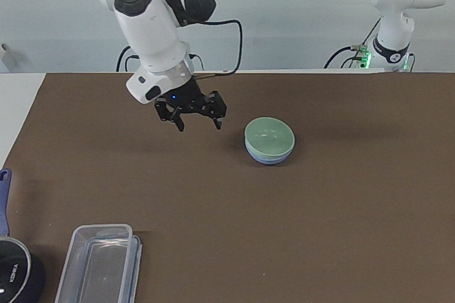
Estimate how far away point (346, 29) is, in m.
1.879
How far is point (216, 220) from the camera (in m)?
0.941
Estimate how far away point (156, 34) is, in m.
0.643
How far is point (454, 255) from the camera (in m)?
0.898
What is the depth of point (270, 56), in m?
2.008
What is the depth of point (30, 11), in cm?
170.7
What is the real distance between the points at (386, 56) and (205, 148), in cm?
70.9
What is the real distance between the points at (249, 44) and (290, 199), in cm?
117.9
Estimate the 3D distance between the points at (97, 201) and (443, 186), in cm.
91.0
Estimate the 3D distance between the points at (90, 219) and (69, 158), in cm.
21.1
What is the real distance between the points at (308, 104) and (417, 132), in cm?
33.5
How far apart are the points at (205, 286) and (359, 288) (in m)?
0.347
